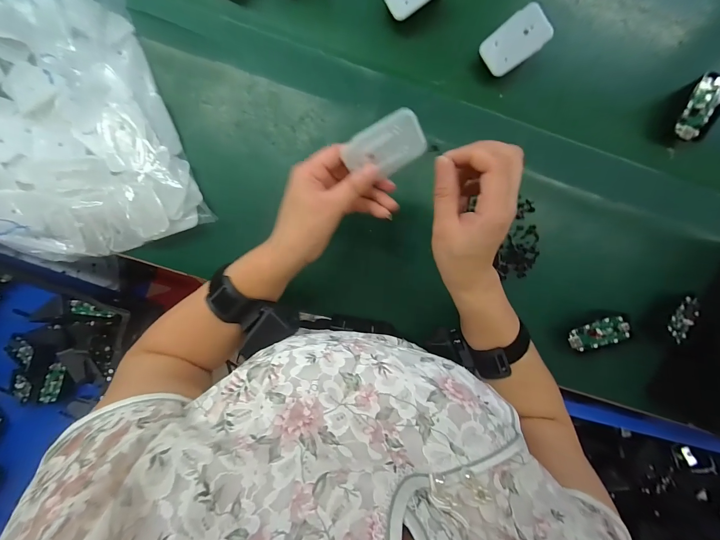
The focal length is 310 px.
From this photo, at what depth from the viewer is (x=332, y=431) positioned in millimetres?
197

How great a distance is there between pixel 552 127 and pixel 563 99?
0.04 m

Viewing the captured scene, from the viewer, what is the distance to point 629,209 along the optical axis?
0.46 meters

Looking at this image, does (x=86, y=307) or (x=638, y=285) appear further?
(x=86, y=307)

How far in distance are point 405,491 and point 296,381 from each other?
0.09m

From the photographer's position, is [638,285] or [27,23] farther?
[638,285]

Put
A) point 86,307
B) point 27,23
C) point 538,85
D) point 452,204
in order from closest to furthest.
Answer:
point 452,204 → point 27,23 → point 538,85 → point 86,307

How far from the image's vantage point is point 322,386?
209mm

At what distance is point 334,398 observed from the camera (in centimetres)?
20.9

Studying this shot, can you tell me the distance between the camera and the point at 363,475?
0.554 ft

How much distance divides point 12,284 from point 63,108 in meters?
0.41

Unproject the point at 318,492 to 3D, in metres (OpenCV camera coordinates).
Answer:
(-0.021, 0.112, 0.157)

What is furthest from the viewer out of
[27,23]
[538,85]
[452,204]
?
[538,85]

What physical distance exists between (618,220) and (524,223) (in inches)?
7.26

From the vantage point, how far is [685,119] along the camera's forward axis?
0.36 meters

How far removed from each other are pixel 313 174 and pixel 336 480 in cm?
22.3

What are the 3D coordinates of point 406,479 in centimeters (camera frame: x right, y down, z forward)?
(2.6, 11.7, 17.4)

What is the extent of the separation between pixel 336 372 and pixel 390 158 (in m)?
0.19

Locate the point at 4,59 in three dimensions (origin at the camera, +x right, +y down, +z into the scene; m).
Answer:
(-0.395, -0.233, 0.344)

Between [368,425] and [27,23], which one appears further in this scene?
[27,23]

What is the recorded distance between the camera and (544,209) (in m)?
0.39

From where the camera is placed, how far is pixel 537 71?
0.41m

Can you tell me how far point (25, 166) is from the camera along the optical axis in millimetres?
326
